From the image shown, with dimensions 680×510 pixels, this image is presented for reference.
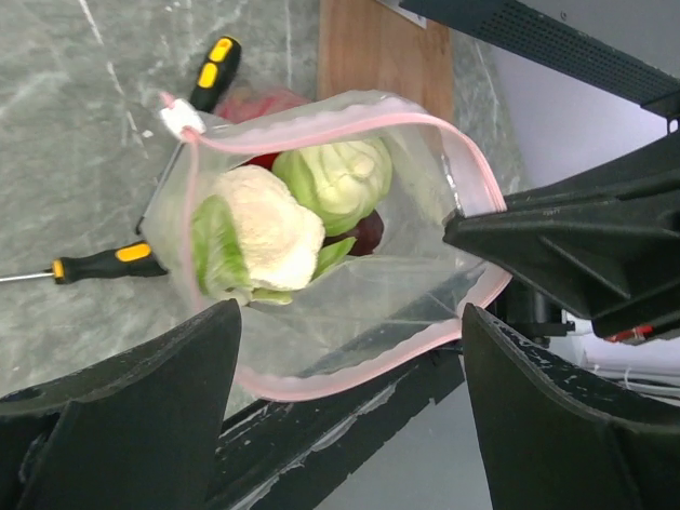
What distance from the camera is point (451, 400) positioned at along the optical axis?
591 mm

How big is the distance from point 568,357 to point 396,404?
0.42 metres

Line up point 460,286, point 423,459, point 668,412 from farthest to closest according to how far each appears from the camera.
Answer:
point 423,459 > point 460,286 > point 668,412

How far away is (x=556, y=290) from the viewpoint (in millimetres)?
196

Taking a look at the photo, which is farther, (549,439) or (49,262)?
(49,262)

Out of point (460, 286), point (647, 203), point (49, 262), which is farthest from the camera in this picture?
point (49, 262)

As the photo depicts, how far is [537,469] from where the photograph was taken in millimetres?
80

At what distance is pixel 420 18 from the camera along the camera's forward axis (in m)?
0.62

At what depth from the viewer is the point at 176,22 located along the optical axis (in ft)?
1.41

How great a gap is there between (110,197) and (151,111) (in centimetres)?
8.4

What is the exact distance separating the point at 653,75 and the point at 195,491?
39.5 cm

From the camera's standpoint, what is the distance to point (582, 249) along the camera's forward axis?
0.18 metres

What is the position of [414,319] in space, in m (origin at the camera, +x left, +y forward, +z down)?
(-0.038, 0.230, 0.032)

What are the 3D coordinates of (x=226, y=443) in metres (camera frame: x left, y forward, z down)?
(0.099, 0.413, 0.165)

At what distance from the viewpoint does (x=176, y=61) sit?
42.8 cm

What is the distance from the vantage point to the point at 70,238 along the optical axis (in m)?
0.36

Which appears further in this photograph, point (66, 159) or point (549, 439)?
point (66, 159)

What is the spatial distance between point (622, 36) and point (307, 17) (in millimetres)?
336

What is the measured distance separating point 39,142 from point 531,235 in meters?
0.35

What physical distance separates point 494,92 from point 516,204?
2.111ft

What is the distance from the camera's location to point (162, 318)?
1.297ft

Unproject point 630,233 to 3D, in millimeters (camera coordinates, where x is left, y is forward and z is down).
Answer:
(-104, 160, -8)

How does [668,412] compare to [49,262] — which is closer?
[668,412]
